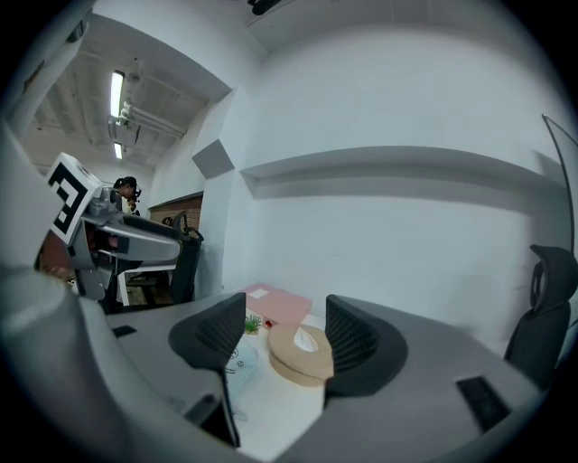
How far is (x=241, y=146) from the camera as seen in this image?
31.54 inches

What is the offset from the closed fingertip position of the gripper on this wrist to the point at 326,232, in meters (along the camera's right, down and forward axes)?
(0.202, -0.025, 0.564)

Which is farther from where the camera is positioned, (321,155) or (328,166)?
(328,166)

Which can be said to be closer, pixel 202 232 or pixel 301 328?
pixel 301 328

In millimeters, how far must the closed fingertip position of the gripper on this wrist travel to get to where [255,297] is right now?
560

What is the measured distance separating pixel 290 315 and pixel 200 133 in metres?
1.365

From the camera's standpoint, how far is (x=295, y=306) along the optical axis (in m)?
0.538

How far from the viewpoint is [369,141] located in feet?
1.442

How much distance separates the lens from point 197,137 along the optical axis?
5.026ft

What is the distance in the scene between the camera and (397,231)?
1.664 ft

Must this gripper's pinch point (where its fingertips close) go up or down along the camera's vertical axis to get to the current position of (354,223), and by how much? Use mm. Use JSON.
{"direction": "up", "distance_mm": 70}

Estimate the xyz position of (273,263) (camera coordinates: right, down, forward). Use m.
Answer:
(-0.089, 0.220, 0.808)

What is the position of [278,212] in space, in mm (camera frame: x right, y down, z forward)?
(-56, -88, 825)

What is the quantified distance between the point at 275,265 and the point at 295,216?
313 millimetres

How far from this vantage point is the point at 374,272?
539 millimetres

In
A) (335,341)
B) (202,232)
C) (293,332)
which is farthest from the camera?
(202,232)

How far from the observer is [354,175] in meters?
0.621

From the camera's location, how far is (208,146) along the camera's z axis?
73.5 centimetres

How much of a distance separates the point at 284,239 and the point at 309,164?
43.4 cm

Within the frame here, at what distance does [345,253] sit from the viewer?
614 mm

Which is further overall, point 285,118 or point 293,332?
point 285,118

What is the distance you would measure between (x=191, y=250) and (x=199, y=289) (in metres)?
0.463

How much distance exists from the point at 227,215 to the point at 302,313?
665 mm

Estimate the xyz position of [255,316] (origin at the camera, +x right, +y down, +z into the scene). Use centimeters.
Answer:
(-12.5, 34.3, 45.9)

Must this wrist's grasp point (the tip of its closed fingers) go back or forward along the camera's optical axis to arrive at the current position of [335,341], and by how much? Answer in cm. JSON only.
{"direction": "back", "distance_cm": 3.2}

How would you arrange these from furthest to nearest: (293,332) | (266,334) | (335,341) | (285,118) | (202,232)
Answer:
1. (202,232)
2. (285,118)
3. (266,334)
4. (293,332)
5. (335,341)

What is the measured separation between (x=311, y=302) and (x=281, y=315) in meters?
0.184
